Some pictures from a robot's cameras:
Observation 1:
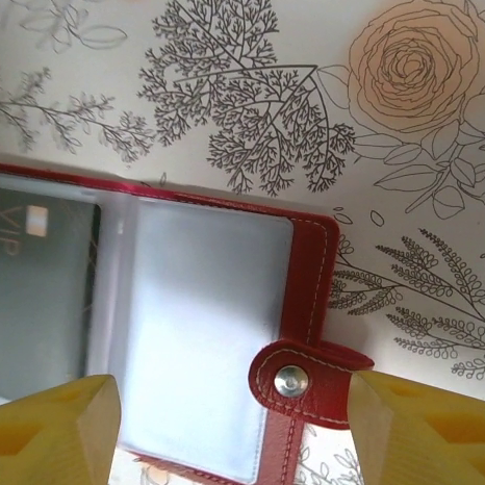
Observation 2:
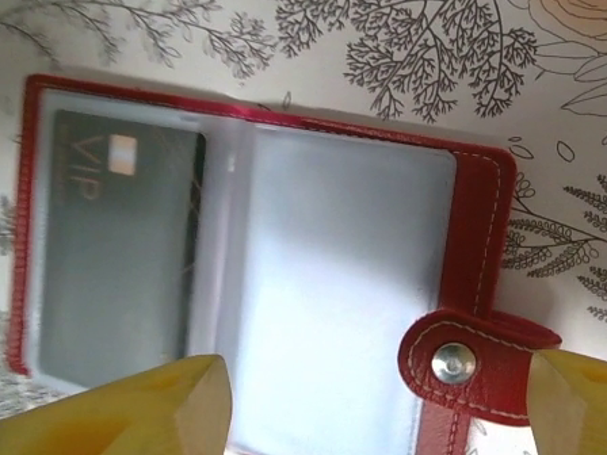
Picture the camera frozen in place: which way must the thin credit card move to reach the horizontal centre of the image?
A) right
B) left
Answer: A
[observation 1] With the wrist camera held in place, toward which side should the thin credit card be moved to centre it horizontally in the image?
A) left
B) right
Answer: B
